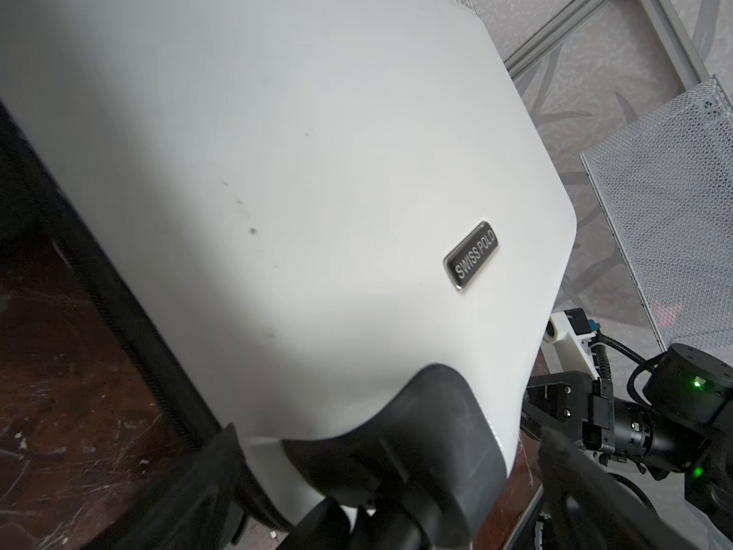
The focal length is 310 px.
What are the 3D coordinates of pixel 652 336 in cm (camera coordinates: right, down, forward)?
(54.9, 11.0, 55.1)

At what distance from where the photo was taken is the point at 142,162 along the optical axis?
95mm

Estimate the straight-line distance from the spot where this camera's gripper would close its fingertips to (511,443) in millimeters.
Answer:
73

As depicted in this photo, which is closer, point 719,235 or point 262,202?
point 262,202

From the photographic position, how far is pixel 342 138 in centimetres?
12.2

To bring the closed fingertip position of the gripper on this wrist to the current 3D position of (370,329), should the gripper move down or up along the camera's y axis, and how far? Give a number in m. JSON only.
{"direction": "up", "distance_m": 0.033}

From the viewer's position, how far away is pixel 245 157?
100 mm

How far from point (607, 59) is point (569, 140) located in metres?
0.142

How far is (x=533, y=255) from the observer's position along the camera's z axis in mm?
197

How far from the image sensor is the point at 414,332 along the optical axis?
0.117m

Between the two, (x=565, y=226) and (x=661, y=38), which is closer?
(x=565, y=226)

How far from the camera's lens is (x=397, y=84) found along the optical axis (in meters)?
0.154

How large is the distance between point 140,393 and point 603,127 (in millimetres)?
801

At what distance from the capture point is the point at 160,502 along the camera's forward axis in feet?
0.231

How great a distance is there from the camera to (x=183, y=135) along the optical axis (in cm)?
9.5

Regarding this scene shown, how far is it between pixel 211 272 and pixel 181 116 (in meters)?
0.044

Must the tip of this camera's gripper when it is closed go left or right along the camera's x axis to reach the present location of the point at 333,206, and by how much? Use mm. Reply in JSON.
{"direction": "left", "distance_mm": 18}

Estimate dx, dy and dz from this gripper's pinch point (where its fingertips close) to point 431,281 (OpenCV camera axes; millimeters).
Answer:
(22, -48, 35)

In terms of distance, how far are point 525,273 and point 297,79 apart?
0.156m

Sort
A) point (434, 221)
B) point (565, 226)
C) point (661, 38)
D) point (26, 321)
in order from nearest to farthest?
point (434, 221)
point (26, 321)
point (565, 226)
point (661, 38)

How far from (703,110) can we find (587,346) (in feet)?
1.335

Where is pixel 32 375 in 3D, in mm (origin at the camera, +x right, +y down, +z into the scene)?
(-200, 57, 201)

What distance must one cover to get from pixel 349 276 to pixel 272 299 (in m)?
0.026

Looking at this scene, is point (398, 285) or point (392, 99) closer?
point (398, 285)

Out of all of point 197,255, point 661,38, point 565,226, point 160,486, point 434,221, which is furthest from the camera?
point 661,38

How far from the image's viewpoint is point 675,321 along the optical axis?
0.449 meters

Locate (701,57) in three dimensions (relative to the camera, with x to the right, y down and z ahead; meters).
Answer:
(0.539, -0.326, 0.455)
